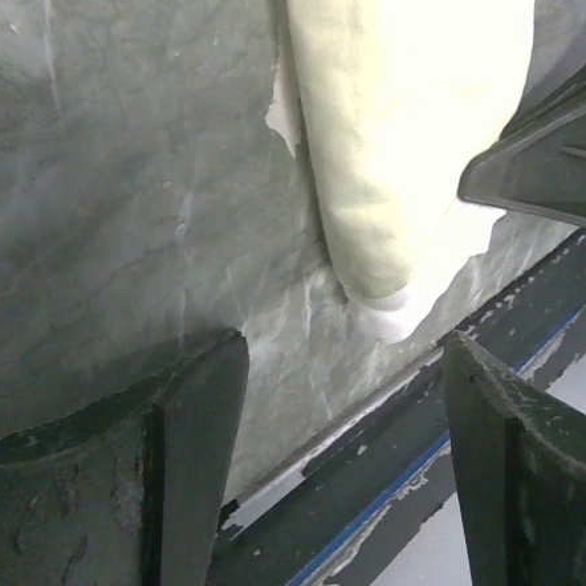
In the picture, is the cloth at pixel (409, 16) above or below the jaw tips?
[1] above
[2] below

1

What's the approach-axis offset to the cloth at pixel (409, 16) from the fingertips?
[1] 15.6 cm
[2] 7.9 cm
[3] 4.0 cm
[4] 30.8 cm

3

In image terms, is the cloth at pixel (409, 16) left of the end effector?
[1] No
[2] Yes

1

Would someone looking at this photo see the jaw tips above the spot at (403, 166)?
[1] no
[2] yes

1

